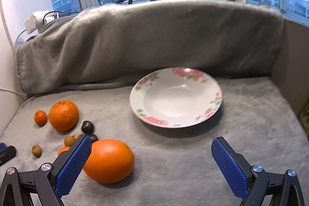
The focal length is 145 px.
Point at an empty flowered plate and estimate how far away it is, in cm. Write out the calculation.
Position in the image: (176, 101)
Opposite edges: (129, 99), (222, 96)
Size in the image = √((222 - 129)² + (99 - 96)²) = 93 px
Physical size ≈ 18.2 cm
Depth = focal length · physical size / size in the image = 145 · 18.2 / 93 = 28.4 cm
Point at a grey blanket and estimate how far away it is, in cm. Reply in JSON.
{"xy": [149, 41], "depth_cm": 30.0}
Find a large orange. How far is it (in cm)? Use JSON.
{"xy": [109, 160], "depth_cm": 16.2}
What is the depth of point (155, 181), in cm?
17.8
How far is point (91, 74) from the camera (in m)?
0.365
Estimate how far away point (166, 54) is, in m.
0.321
